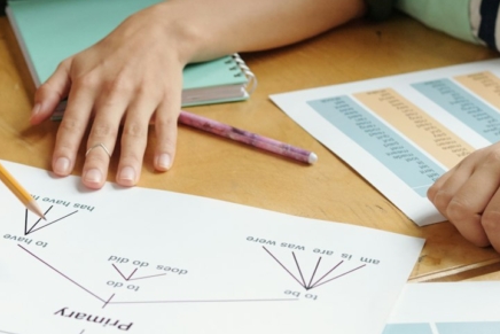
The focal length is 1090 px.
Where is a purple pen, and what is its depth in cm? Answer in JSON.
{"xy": [247, 138], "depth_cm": 94.5}
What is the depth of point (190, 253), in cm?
78.4
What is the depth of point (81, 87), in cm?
95.9
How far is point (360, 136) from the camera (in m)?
0.955
